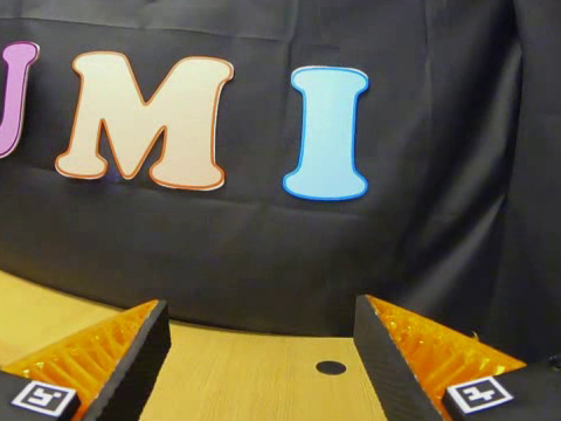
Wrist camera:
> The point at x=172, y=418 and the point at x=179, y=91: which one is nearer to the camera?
The point at x=172, y=418.
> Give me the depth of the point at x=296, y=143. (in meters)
Approximately 0.775 m.
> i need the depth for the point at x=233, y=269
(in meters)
Approximately 0.787 m.
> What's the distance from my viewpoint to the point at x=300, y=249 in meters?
Approximately 0.792 m.
